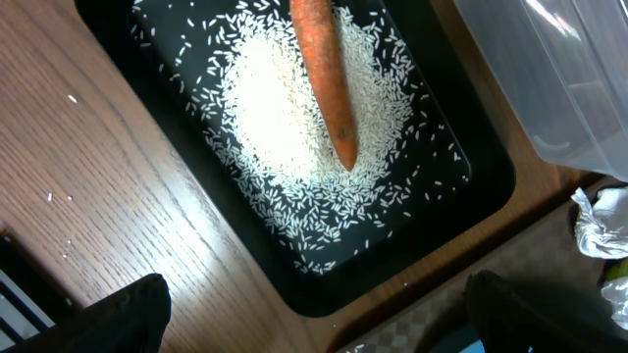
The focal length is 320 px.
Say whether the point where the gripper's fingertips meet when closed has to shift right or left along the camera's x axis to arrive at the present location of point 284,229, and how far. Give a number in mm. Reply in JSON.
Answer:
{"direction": "left", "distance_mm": 25}

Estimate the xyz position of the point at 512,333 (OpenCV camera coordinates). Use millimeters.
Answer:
(48, 38, 77)

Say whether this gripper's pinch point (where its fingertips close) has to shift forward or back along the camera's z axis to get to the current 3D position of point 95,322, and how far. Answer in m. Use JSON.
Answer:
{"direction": "back", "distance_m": 0.030}

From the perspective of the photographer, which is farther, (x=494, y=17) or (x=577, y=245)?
(x=577, y=245)

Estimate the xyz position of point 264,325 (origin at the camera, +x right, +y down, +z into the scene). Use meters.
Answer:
(-0.045, 0.128, 0.274)

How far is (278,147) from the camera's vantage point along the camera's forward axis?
0.799ft

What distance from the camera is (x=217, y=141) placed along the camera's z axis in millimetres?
240

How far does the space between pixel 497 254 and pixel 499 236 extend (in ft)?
0.050

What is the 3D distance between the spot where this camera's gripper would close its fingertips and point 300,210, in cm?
15.9

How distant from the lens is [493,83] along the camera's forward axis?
0.249 m

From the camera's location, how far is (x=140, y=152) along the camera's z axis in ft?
0.787

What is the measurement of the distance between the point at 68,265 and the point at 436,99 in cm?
31.9

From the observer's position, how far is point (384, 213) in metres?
0.259

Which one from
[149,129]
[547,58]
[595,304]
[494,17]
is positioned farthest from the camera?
[595,304]

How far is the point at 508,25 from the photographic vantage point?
201 millimetres

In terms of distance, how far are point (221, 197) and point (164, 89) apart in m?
0.089

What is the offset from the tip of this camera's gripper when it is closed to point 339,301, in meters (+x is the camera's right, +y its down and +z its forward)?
(0.017, 0.057, 0.138)

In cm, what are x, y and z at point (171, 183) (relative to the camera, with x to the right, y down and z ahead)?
(-11.3, 0.5, 24.6)

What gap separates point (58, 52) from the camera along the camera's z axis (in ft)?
0.735

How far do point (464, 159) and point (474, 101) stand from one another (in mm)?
56

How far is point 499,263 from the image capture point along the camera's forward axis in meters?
0.272

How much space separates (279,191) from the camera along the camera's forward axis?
250mm

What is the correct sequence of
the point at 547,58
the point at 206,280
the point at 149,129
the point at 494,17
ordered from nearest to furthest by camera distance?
the point at 547,58
the point at 494,17
the point at 149,129
the point at 206,280

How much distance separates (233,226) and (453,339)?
0.647 feet

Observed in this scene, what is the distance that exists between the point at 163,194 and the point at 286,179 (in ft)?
0.316

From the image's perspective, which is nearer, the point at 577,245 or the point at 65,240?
the point at 65,240

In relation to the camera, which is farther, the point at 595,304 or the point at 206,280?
the point at 595,304
